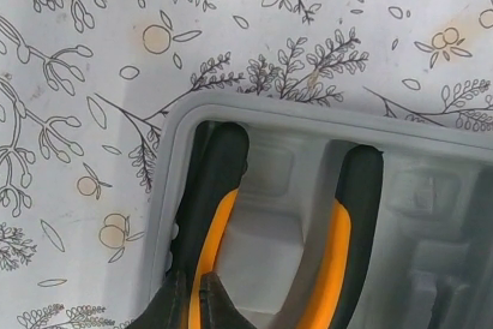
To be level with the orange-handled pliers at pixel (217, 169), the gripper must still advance 0.9 inches.
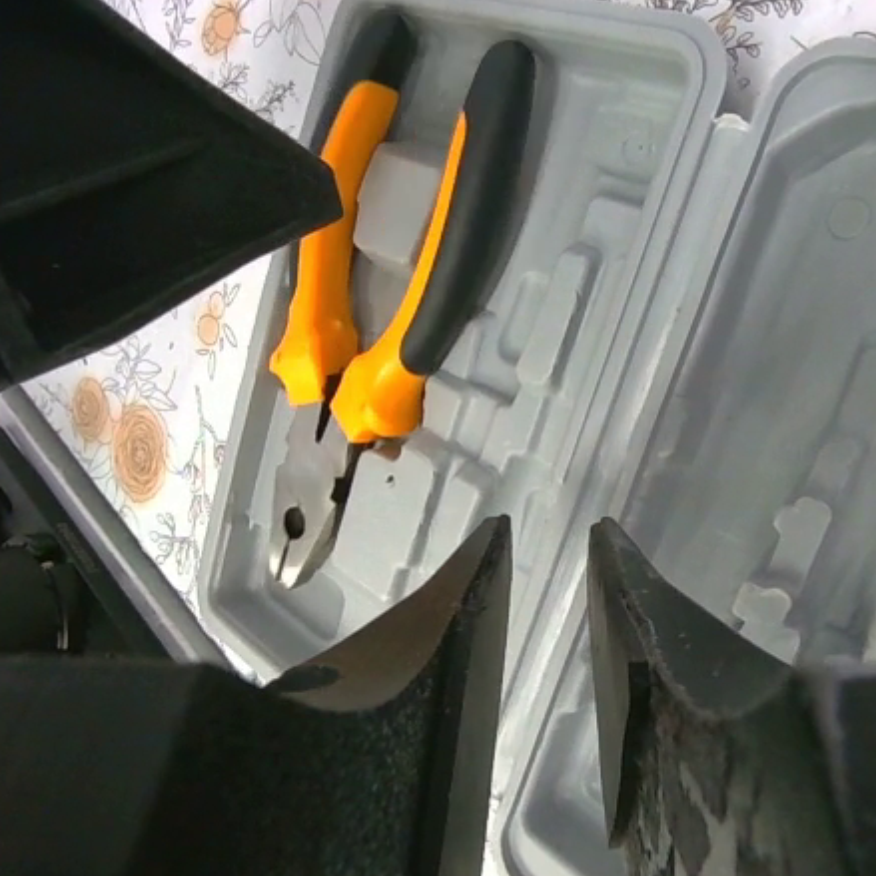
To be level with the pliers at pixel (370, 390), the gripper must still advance 2.4 inches.
